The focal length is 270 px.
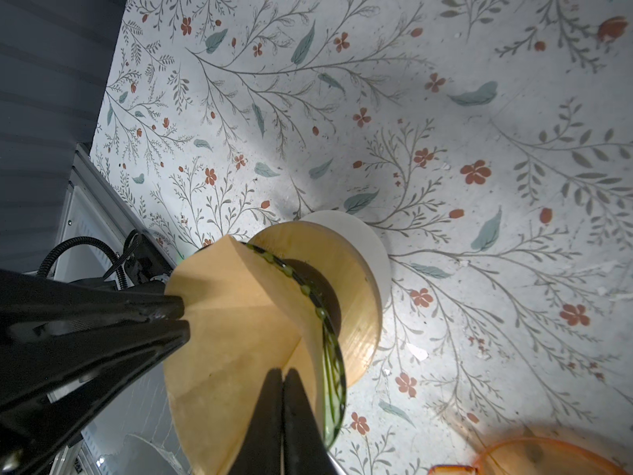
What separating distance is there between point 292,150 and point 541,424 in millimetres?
274

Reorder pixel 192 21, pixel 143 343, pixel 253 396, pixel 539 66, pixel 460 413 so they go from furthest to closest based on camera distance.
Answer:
pixel 192 21 → pixel 460 413 → pixel 539 66 → pixel 253 396 → pixel 143 343

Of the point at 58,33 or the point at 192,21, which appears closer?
the point at 192,21

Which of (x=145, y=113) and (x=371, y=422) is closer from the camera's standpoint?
(x=371, y=422)

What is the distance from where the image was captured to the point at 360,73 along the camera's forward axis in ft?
0.737

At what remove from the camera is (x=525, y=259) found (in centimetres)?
20.2

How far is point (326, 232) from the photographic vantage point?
152 millimetres

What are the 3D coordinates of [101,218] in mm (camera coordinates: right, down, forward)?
(-356, -29, 398)

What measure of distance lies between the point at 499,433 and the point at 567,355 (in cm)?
7.4

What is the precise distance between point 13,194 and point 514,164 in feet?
2.140

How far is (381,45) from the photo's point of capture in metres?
0.216

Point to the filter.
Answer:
[237,313]

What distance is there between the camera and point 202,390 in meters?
0.125

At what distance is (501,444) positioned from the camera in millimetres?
213

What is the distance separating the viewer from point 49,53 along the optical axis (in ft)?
1.032

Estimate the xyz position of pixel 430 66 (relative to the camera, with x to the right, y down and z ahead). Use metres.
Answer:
(0.082, -0.119, 0.206)

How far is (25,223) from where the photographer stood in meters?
0.413

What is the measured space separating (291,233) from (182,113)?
251 millimetres
